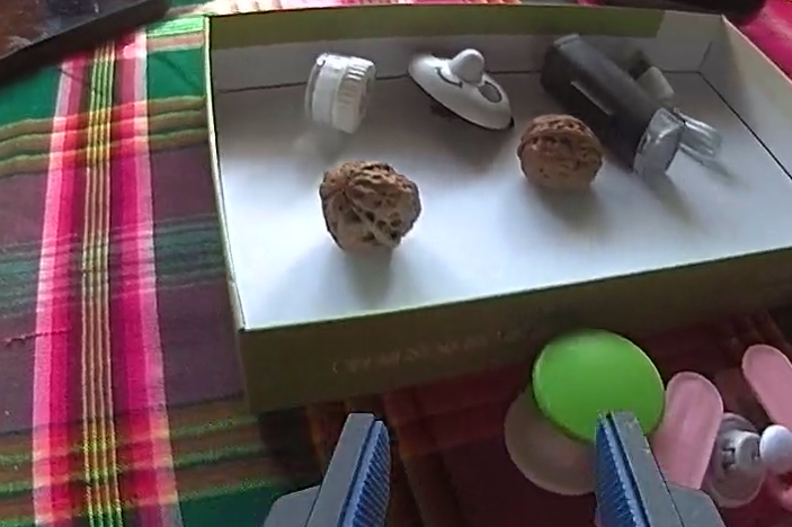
- If the robot picked up the phone, which horizontal direction would it need to carry it to reach the walnut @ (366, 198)?
- right
- What horizontal direction, left or right, takes the cardboard box @ (504, 265) to the walnut in this picture?
- left
- From this view, does the walnut appear narrower than 2.6 inches? True or false?
- true
- If the robot picked up the cardboard box @ (504, 265) and carried it over to the phone, would it move up or down in the image?
- up
